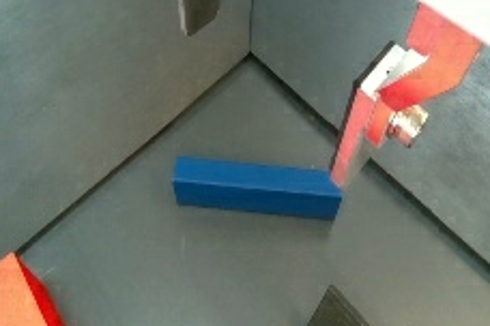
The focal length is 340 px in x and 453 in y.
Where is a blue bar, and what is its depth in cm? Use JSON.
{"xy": [196, 181], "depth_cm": 29.6}
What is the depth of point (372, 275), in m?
0.291
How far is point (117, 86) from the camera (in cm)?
33.0
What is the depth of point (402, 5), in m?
0.326
